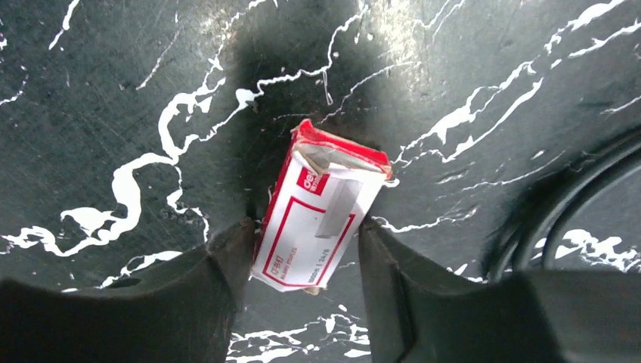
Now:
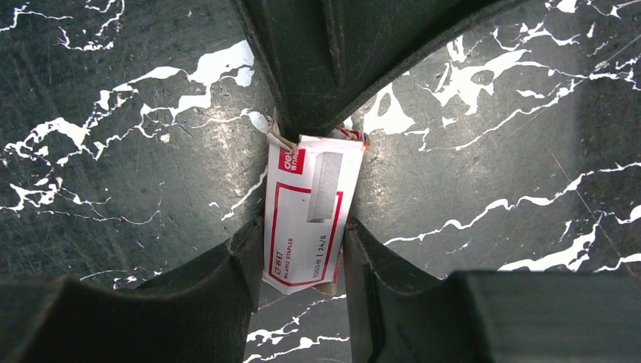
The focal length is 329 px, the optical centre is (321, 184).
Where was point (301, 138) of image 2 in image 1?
moved
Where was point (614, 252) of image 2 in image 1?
out of view
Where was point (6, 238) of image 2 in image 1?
out of view
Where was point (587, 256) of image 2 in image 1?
out of view
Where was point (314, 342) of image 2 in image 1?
[256, 93]
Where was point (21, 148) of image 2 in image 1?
out of view
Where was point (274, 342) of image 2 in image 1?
[205, 109]
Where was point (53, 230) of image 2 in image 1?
out of view
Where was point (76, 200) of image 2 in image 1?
out of view
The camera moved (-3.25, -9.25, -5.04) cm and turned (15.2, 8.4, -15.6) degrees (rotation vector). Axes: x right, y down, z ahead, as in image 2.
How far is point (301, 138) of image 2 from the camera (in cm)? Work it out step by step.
Same point in image 1: it moved, so can't triangulate
Estimated depth: about 11.5 cm
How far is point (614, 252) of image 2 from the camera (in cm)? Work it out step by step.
Same point in image 1: out of view, so can't triangulate
Estimated depth: about 16.2 cm
